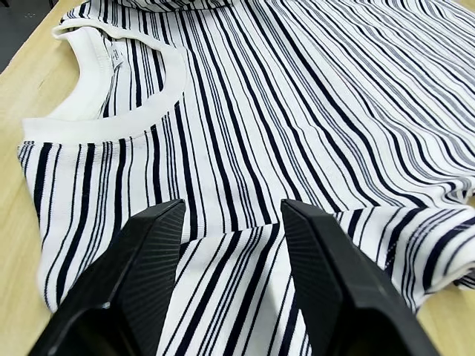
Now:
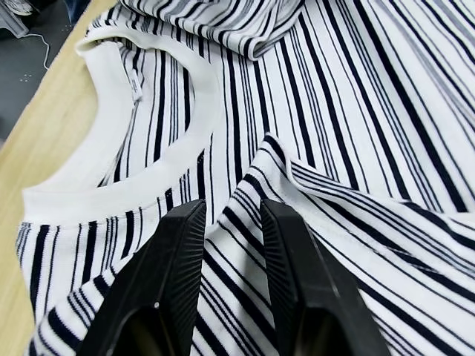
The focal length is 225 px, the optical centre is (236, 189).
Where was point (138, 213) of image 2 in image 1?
[129, 141]
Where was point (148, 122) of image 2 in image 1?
[129, 81]
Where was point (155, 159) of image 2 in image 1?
[138, 105]
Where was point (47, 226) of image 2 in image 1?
[50, 143]
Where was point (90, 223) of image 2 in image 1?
[88, 144]
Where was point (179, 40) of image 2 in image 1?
[146, 33]
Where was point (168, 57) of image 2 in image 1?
[138, 44]
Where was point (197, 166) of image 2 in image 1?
[175, 110]
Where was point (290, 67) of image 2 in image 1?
[236, 55]
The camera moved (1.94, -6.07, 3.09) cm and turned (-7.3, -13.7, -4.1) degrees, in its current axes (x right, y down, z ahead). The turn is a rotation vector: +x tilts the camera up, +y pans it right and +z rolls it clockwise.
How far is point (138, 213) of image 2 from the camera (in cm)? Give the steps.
In image 1: (129, 141)
Lens distortion: small
Without the rotation = (129, 141) rotated by (7.3, 13.7, 4.1) degrees = (191, 110)
Parallax in y = 110 - 213 = -103 px
Pixels from centre = 110 - 189 = -79 px
Depth = (focal length · move down - pixels from centre · move ahead) / parallax = (225 · (-6.07) - (-79) · 3.09) / (-103) = (-1365.75 - (-244.11)) / (-103) = -1121.64 / (-103) = 10.9 cm
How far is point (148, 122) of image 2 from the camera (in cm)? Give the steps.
In image 1: (129, 81)
Lens distortion: small
Without the rotation = (129, 81) rotated by (7.3, 13.7, 4.1) degrees = (193, 48)
Parallax in y = 48 - 122 = -74 px
Pixels from centre = 48 - 189 = -141 px
Depth = (focal length · move down - pixels from centre · move ahead) / parallax = (225 · (-6.07) - (-141) · 3.09) / (-74) = (-1365.75 - (-435.69)) / (-74) = -930.06 / (-74) = 12.6 cm
